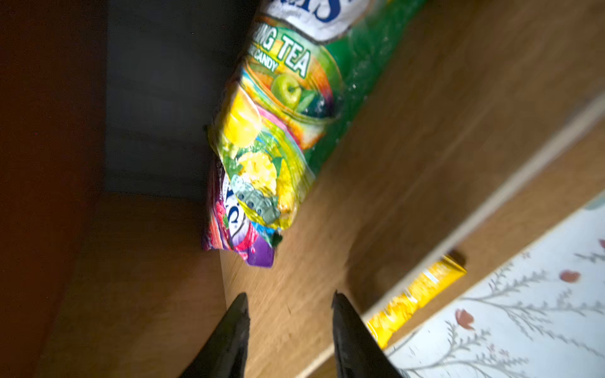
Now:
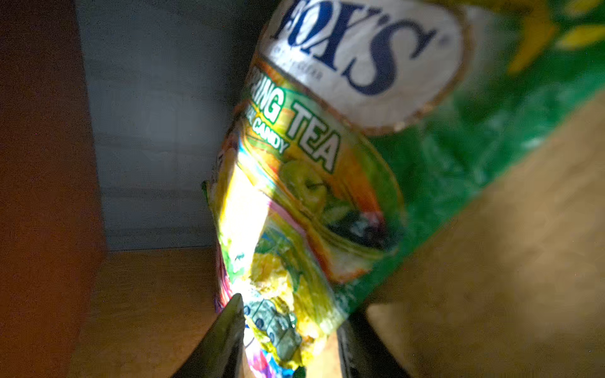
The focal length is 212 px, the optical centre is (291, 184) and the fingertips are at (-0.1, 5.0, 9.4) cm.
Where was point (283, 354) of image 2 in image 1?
[267, 220]
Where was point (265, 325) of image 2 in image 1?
[254, 206]
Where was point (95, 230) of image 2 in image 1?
[99, 164]
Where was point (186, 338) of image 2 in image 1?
[176, 264]
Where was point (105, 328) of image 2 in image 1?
[105, 248]
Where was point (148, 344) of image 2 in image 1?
[143, 264]
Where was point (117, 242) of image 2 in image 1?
[115, 183]
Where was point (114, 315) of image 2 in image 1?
[113, 239]
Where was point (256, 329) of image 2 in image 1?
[248, 208]
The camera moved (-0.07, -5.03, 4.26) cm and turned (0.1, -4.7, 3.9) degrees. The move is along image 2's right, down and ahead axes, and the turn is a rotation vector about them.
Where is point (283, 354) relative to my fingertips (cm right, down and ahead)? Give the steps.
Same point in image 1: (267, 220)
Lens distortion: small
Without the rotation = (267, 220) rotated by (-0.1, 4.7, -3.9) degrees = (287, 221)
Parallax in y = 221 - 354 = -133 px
Pixels from centre = 221 - 184 = 37 px
Depth = (focal length * move down - pixels from centre * move ahead) / parallax = (212 * (-5.03) - 37 * 4.26) / (-133) = (-1066.36 - 157.62) / (-133) = -1223.98 / (-133) = 9.2 cm
Right of the camera: about -0.3 cm
Down from the camera: about 7.0 cm
From the fingertips = (right, down, depth) - fingertips = (-0.3, 7.0, 9.2) - (-0.1, 5.0, 9.4) = (-0.2, 2.0, -0.2) cm
Is that point where the fingertips would close? maybe
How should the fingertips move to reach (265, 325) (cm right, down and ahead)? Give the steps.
Same point in image 1: (254, 206)
Lens distortion: small
Without the rotation = (254, 206) rotated by (-0.1, 4.7, -3.9) degrees = (273, 208)
Parallax in y = 208 - 325 = -117 px
Pixels from centre = 208 - 184 = 24 px
Depth = (focal length * move down - pixels from centre * move ahead) / parallax = (212 * (-5.03) - 24 * 4.26) / (-117) = (-1066.36 - 102.24) / (-117) = -1168.6 / (-117) = 10.0 cm
Right of the camera: about -1.2 cm
Down from the camera: about 6.3 cm
From the fingertips = (right, down, depth) - fingertips = (-1.2, 6.3, 10.0) - (-0.1, 5.0, 9.4) = (-1.1, 1.3, 0.6) cm
Is that point where the fingertips would close? maybe
